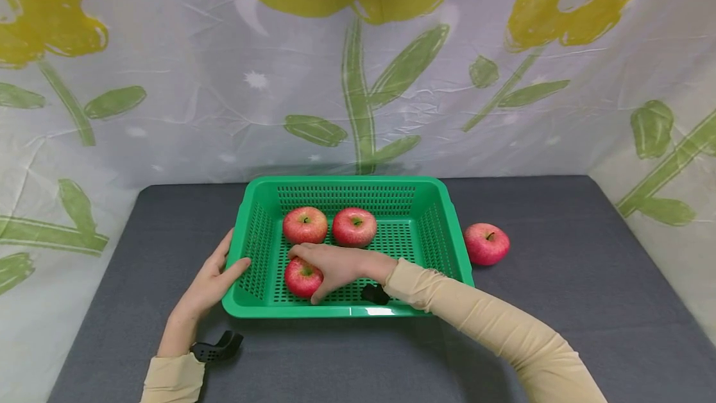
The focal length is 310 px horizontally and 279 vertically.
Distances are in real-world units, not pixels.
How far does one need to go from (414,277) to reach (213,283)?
0.842 feet

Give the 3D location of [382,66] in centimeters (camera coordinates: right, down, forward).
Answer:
(3.3, -19.9, 42.2)

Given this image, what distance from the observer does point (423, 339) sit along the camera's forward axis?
0.479 metres

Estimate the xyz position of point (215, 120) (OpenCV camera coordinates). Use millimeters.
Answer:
(-219, -139, 473)

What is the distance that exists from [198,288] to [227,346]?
3.74 inches

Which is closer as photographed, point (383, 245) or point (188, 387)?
point (188, 387)

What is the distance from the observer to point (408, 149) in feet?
1.947

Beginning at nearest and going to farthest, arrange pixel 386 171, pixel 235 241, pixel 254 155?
pixel 235 241, pixel 254 155, pixel 386 171

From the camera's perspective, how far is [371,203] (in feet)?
1.954

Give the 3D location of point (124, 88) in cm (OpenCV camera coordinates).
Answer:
(-31.7, -17.0, 41.4)

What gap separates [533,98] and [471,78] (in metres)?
0.135

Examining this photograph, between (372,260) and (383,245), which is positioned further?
(383,245)

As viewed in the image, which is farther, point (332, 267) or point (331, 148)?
point (331, 148)

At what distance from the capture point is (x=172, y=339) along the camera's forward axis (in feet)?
1.179

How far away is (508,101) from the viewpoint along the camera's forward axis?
514 millimetres

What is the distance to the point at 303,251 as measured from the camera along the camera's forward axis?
44.9 cm

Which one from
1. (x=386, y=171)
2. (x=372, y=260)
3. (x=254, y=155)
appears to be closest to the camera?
(x=372, y=260)

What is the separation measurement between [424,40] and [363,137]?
0.647ft

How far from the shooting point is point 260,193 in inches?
20.85

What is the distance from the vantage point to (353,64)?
1.344 ft

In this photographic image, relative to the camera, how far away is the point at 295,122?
488 mm

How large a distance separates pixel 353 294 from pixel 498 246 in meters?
0.267

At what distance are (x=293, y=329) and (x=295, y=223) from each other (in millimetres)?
187
